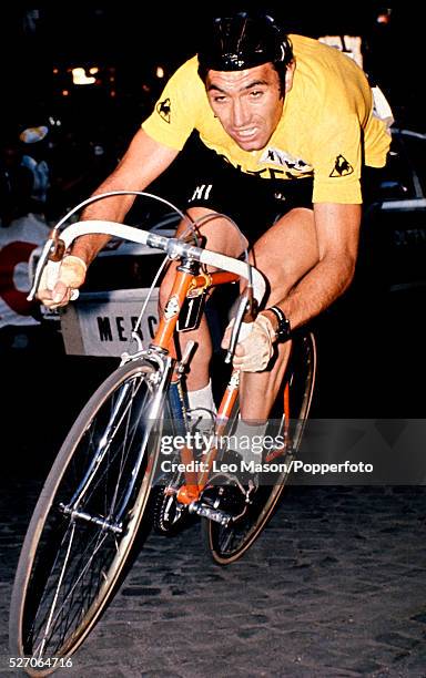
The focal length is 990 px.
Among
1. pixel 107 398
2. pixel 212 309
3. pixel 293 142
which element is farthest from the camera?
pixel 212 309

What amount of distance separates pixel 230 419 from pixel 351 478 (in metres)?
1.50

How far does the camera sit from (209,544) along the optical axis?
13.2 ft

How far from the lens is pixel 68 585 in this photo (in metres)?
3.62

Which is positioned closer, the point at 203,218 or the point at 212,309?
the point at 203,218

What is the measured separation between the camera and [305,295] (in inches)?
133

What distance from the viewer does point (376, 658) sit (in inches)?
130

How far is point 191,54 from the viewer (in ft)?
69.2

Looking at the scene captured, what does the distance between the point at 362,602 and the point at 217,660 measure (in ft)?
2.33

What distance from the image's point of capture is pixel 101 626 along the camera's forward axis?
3570mm

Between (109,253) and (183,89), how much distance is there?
3.18m

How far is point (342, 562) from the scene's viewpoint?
4160mm

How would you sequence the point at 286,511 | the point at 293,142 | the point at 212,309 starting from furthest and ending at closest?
the point at 212,309 → the point at 286,511 → the point at 293,142

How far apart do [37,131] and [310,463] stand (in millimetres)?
6532

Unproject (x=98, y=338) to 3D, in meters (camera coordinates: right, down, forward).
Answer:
(-0.73, 0.00, 6.29)

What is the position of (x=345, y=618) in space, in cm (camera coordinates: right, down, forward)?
(48, 102, 360)

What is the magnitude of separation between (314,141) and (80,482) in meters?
1.47

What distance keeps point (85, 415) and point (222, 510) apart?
41.2 inches

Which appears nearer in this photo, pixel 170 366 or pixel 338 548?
pixel 170 366

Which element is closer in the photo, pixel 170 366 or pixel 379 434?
pixel 170 366

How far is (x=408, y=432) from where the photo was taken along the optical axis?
6137mm

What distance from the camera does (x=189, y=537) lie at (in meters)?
4.50

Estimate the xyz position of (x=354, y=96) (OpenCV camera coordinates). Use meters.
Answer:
(0.53, -0.91, 3.72)
